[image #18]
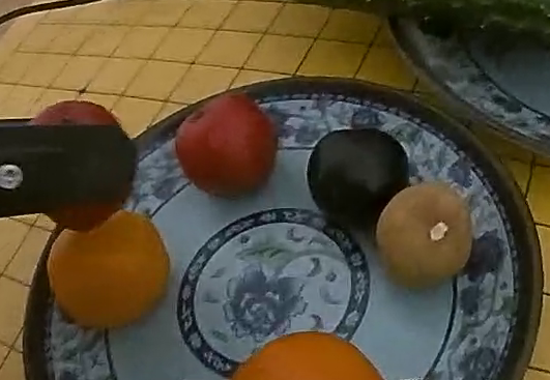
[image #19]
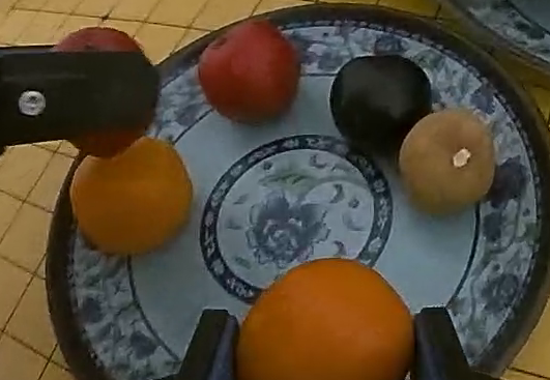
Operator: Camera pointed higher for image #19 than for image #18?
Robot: no
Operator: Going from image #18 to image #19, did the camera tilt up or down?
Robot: down
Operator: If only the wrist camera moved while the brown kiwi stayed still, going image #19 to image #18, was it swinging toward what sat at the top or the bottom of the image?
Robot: the top
